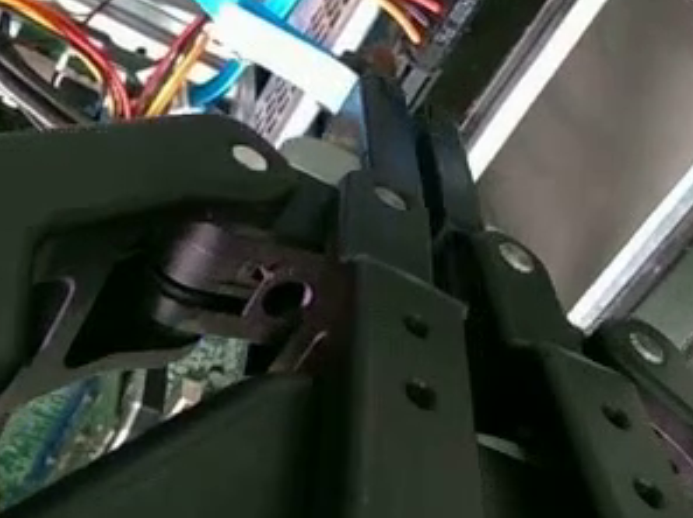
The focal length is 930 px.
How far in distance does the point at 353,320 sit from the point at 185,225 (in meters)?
0.03

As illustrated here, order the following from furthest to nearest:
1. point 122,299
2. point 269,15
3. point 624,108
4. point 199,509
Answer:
point 624,108, point 269,15, point 122,299, point 199,509

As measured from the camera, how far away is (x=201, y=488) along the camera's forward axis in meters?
0.07

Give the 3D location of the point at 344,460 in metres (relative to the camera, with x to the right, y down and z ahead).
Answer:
(0.000, 0.016, 0.075)

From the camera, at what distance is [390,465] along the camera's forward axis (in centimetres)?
7.5

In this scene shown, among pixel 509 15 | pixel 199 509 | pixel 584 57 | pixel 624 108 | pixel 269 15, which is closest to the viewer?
pixel 199 509

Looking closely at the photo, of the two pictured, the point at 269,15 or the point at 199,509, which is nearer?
the point at 199,509

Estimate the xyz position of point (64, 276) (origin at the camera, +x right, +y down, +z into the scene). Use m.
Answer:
(-0.029, 0.002, 0.094)

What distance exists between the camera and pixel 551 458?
0.09 meters

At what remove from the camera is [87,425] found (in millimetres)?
386

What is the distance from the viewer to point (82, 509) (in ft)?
0.22

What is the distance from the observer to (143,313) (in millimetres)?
111

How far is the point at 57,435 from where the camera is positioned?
422 mm

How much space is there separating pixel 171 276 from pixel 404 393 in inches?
1.49

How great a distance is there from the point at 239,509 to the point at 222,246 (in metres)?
0.04

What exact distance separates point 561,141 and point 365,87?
0.16m

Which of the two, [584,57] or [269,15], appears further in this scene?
[584,57]

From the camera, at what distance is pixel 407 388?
0.284 feet

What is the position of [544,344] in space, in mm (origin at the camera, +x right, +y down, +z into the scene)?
(23, 10, 108)

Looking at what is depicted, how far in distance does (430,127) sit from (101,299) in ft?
0.21

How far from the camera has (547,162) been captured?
1.006 ft

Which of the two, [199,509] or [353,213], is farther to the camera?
[353,213]

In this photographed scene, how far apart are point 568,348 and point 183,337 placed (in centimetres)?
4.7
